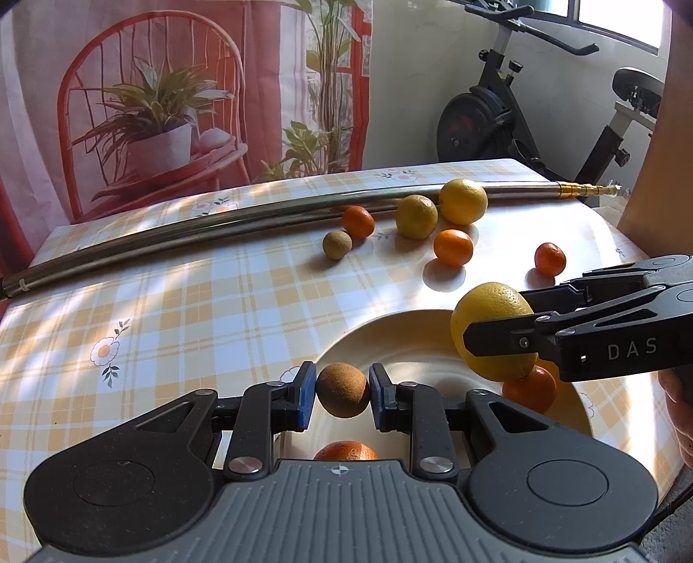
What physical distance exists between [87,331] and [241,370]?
0.550 ft

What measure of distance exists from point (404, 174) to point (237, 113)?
42.1 centimetres

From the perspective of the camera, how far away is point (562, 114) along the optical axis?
93.0 cm

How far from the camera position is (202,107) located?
1.774 ft

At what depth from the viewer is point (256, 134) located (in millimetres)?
699

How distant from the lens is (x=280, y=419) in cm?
9.9

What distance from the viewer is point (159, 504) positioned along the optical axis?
4.3 cm

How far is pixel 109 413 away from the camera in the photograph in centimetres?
18.1

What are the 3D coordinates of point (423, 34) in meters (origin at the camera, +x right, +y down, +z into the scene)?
(0.378, -1.171, 1.086)

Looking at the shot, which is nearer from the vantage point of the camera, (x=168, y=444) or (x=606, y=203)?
(x=168, y=444)

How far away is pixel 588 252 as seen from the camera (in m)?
0.343

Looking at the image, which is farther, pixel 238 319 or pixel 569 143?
pixel 569 143

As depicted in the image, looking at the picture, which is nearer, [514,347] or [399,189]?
[514,347]

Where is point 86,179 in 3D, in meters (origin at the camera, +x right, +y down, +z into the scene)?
(-0.455, -0.203, 0.421)

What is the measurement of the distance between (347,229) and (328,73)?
27.20 inches

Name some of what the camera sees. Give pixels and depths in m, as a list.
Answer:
- mandarin [531,389]: 0.161 m
- kiwi [343,390]: 0.132 m
- plate [433,342]: 0.228 m

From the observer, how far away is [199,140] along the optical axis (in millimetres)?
575

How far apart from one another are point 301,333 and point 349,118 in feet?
2.888
